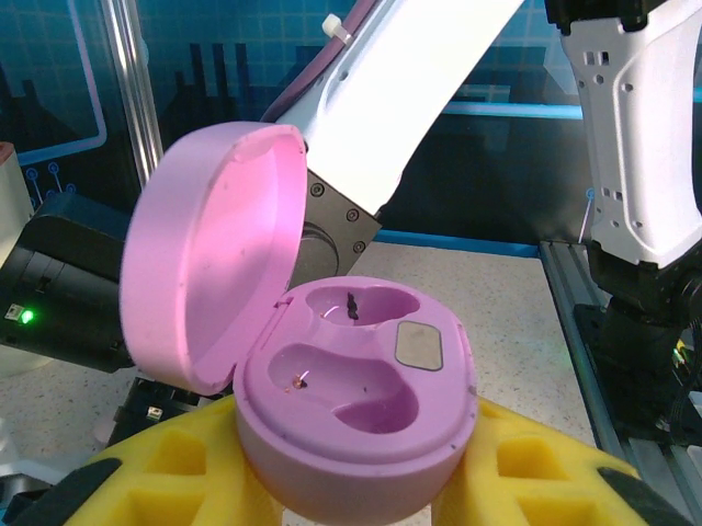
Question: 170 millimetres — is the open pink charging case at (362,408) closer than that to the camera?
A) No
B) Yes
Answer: B

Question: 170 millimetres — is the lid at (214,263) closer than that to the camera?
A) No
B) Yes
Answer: B

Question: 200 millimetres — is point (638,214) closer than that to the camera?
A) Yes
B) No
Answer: B

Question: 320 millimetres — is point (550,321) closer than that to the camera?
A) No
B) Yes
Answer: A

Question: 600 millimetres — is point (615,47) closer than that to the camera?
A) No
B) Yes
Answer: B

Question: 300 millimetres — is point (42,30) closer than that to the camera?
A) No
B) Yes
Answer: A

